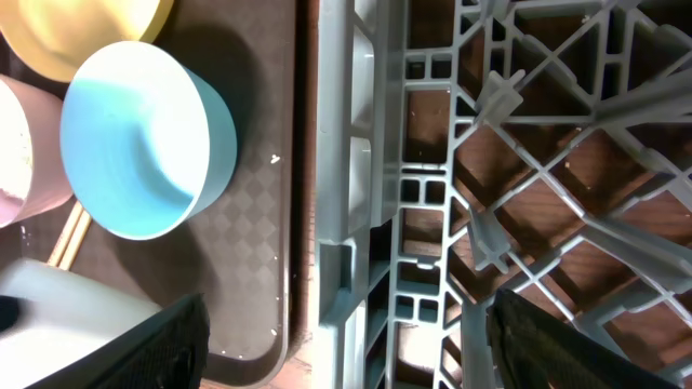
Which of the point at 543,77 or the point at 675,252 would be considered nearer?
the point at 675,252

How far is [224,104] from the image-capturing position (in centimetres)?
23.8

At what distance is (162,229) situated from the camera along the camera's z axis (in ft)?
0.709

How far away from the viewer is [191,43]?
0.812 feet

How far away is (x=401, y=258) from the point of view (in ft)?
0.655

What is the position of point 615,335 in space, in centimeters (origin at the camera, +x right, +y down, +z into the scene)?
(14.5, 7.6, 18.5)

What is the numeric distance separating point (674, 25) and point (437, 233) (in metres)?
0.149

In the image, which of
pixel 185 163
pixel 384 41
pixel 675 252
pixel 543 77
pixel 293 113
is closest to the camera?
pixel 675 252

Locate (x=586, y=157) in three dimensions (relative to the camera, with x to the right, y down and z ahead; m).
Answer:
(0.127, -0.019, 0.181)

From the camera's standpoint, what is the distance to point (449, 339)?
21.1cm

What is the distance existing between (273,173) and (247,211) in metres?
0.034

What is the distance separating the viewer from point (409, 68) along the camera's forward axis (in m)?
0.195

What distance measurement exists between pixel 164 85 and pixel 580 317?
28.9 centimetres

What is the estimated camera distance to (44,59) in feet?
0.922

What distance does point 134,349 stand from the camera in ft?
0.207

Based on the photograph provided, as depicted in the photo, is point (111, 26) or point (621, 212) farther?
point (111, 26)

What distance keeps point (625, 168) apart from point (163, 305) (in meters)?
0.322

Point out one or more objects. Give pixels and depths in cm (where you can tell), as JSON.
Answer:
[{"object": "chopsticks", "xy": [67, 238], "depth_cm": 30.5}, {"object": "small white cup", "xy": [76, 313]}, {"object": "grey rack", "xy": [367, 162], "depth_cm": 15.1}, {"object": "light blue bowl", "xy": [140, 139], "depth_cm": 26.6}]
